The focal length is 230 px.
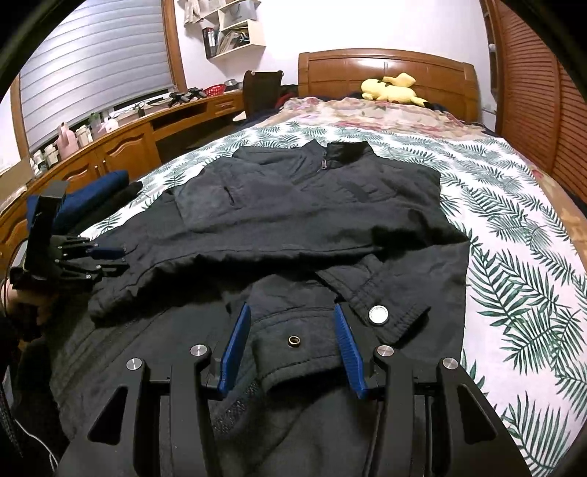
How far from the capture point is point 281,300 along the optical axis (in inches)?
6.01

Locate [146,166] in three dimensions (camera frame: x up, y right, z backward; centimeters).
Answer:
(49.9, -88.6, -111.4)

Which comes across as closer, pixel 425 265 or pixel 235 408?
pixel 235 408

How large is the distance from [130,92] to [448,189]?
1959 mm

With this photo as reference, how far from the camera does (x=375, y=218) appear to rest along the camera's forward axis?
0.20 metres

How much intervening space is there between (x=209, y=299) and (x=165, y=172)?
0.59 m

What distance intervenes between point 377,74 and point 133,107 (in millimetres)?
1785

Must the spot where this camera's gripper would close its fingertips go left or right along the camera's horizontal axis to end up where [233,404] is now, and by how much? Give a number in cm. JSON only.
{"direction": "left", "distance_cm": 3.7}

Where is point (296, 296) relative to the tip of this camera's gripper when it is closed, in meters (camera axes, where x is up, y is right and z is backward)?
(0.004, 0.002, -0.029)

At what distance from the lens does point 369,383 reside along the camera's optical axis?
2.58 inches

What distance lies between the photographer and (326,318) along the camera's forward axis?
0.13 metres

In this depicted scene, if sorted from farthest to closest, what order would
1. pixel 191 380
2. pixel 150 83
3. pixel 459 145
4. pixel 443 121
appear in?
1. pixel 150 83
2. pixel 443 121
3. pixel 459 145
4. pixel 191 380

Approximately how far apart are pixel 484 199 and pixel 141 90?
204.4 cm

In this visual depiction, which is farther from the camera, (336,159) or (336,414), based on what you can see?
(336,159)

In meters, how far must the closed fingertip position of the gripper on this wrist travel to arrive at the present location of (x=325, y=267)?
0.06

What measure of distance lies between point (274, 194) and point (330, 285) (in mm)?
181

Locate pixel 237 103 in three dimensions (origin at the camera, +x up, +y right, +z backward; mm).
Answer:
(1175, -446, -1539)

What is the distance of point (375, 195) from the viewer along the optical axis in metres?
0.28

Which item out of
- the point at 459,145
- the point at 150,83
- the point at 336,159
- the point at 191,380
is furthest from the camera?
the point at 150,83

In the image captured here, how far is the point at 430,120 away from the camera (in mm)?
905

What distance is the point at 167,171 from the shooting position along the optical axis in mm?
602

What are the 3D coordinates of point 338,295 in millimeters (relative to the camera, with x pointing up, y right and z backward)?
(-33, 32, -161)

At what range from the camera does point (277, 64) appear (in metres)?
1.50

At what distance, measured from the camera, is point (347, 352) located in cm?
8.7

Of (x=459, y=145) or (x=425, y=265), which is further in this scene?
(x=459, y=145)

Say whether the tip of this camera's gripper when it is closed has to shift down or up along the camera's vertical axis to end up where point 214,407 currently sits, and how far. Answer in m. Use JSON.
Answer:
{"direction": "down", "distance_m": 0.062}

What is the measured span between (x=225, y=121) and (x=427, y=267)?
1818 millimetres
